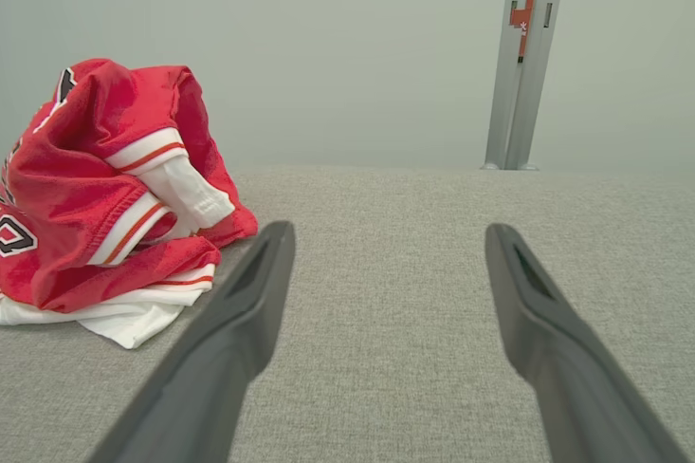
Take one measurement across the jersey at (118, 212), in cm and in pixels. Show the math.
Real size ≈ 18.6 cm
Opposite edges: (46, 323), (200, 89)
Apparent size = sqrt((200 - 46)^2 + (323 - 89)^2) = 280 px
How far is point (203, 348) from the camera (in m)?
0.07
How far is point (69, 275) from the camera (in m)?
0.26
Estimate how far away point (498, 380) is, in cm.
24.2
